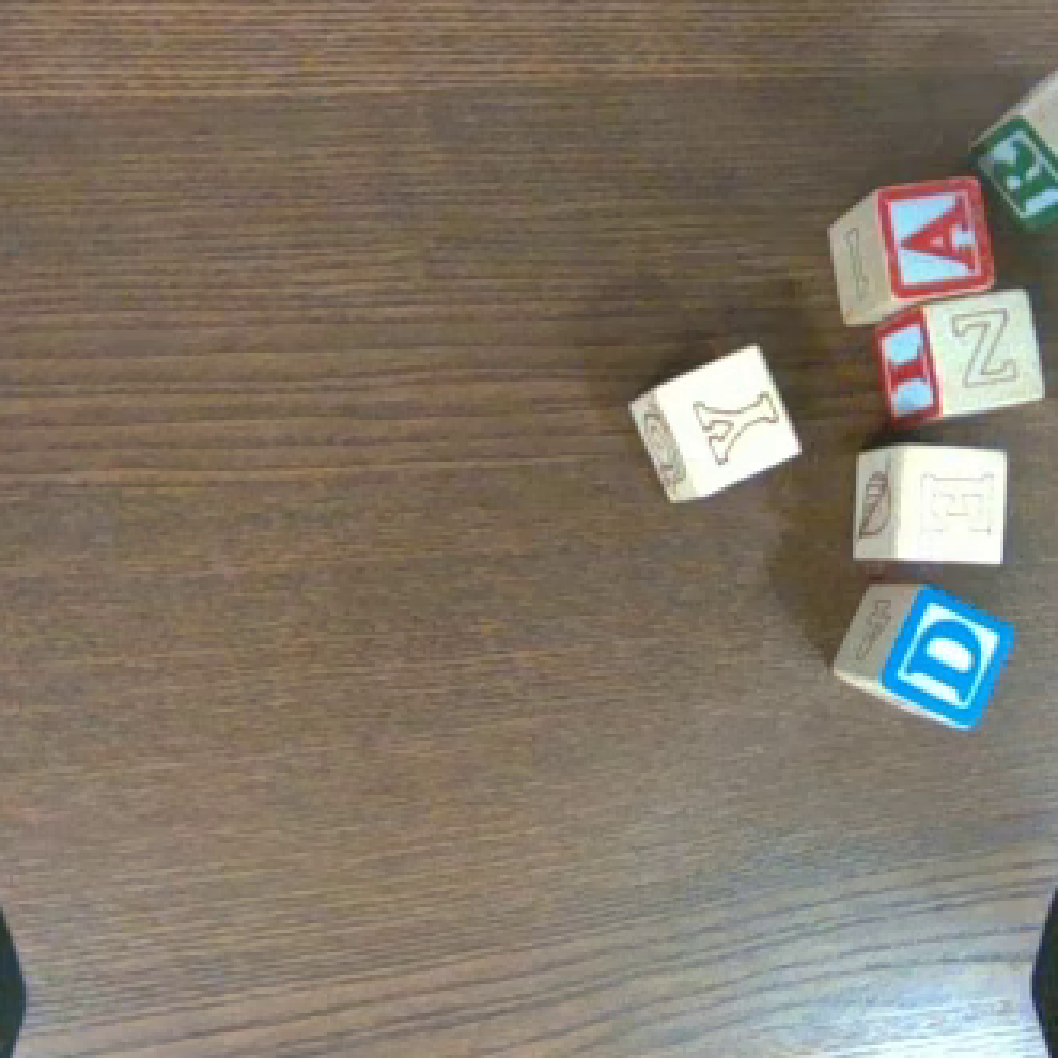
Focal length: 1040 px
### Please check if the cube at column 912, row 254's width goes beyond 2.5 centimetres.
yes

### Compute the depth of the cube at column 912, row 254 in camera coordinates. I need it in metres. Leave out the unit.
0.272

